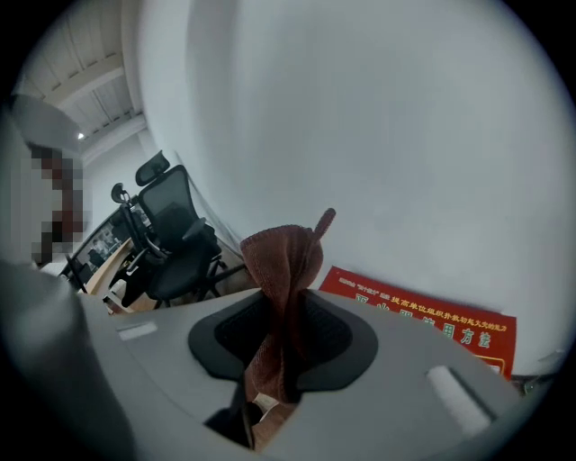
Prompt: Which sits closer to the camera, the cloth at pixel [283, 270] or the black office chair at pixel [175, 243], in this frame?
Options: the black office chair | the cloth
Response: the cloth

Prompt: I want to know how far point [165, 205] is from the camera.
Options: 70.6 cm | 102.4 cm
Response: 70.6 cm

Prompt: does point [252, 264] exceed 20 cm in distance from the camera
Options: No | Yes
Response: No

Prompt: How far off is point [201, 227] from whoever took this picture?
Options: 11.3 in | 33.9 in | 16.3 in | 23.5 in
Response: 23.5 in

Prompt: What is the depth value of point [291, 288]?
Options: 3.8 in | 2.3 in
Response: 3.8 in

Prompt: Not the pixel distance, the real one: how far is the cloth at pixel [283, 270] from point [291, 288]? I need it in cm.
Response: 1.6 cm

